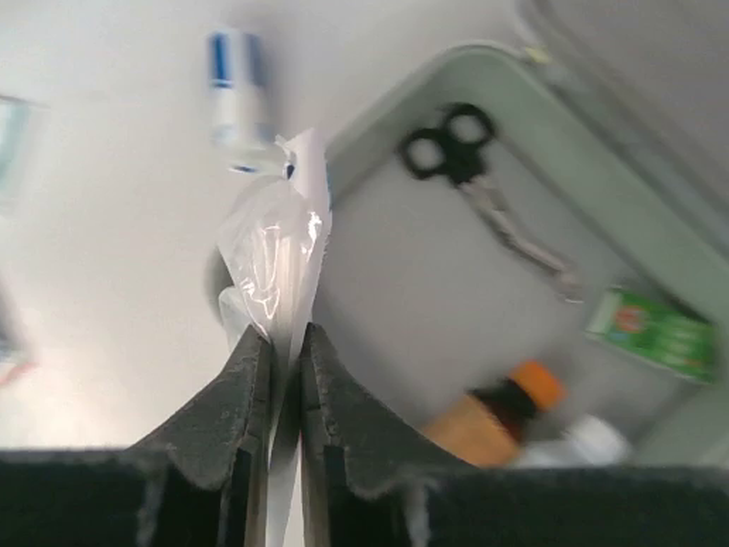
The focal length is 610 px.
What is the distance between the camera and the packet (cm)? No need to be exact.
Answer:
About 13 cm.
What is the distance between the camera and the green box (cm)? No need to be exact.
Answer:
About 35 cm.
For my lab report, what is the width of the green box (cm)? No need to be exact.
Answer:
About 4 cm.
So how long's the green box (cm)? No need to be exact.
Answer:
About 7 cm.
